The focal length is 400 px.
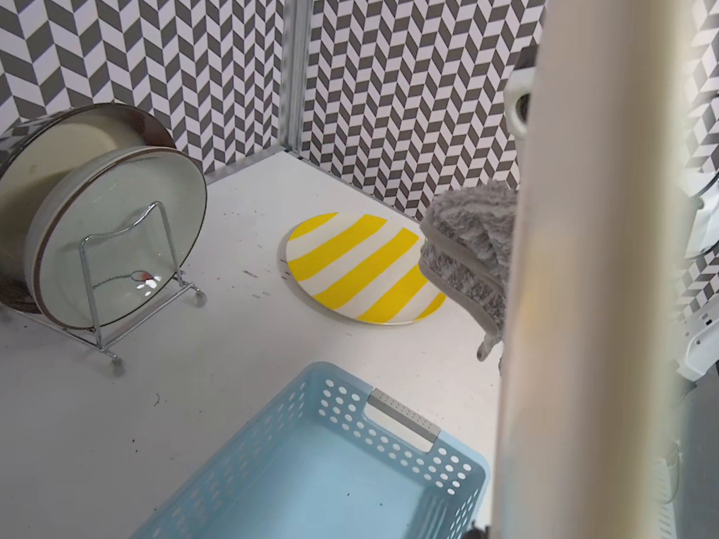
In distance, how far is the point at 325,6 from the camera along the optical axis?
75.0cm

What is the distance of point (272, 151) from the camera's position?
87.3 cm

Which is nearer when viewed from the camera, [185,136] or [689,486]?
[689,486]

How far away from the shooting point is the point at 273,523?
0.391m

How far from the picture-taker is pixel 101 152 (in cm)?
42.2

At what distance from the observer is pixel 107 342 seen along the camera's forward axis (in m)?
0.480

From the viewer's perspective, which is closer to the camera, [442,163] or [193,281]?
[193,281]

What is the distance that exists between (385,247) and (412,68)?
289mm

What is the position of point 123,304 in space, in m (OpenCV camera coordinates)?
(-0.226, 0.037, 0.486)

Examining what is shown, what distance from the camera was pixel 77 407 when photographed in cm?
45.8

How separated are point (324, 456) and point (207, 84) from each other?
52.5 centimetres

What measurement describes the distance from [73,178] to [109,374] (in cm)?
19.9

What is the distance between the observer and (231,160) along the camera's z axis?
31.25 inches

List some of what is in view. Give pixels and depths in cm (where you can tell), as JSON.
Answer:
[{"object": "grey fluffy cloth", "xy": [472, 252]}, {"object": "blue perforated basket", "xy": [301, 520], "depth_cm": 39.4}, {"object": "yellow striped plate", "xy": [363, 267], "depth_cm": 66.5}]

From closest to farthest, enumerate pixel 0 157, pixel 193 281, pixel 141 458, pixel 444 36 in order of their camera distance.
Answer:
pixel 0 157
pixel 141 458
pixel 193 281
pixel 444 36

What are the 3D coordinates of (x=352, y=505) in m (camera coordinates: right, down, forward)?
(-0.004, 0.223, 0.406)

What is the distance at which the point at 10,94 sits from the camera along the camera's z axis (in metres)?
0.506

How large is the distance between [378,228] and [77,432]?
1.562 feet
